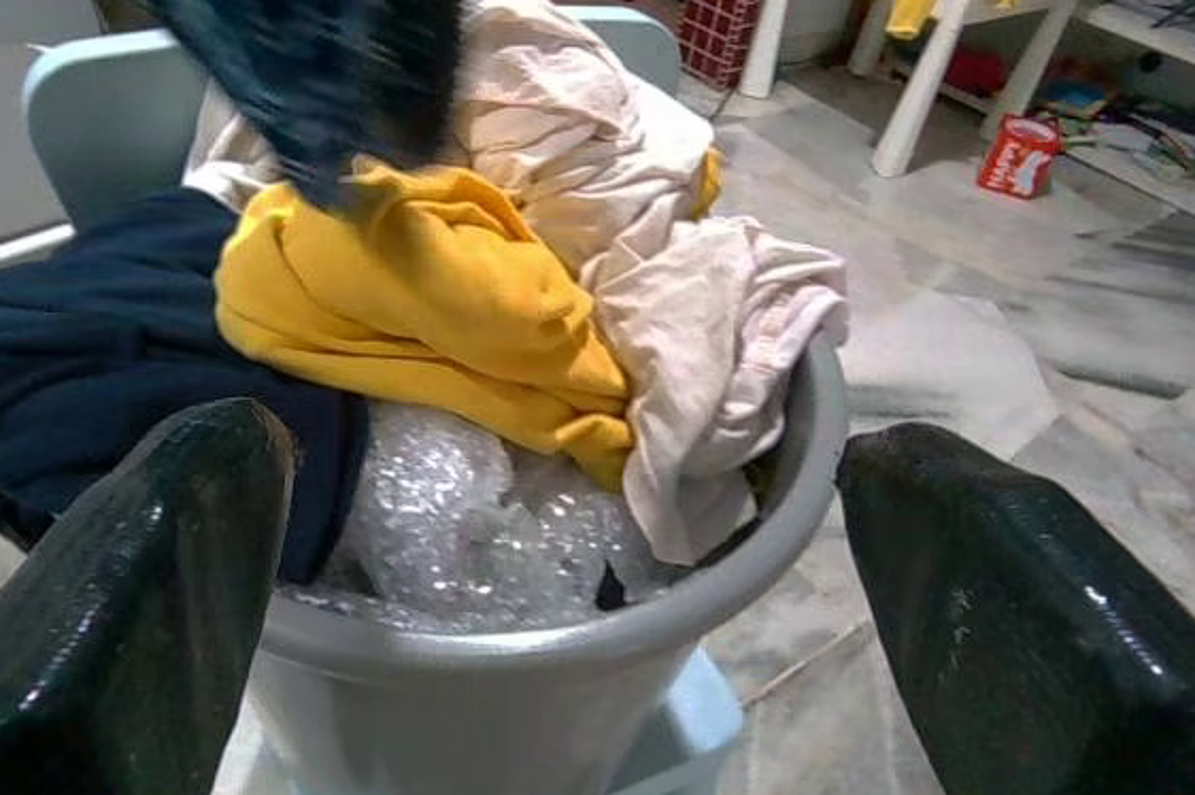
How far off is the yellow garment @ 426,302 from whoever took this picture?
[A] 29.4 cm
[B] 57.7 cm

A

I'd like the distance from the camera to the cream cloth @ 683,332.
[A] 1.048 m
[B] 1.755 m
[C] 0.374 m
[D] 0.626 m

C

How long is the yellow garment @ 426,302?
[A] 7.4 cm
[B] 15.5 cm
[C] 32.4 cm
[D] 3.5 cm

B

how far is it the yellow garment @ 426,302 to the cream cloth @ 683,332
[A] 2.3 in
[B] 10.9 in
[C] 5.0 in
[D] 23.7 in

C

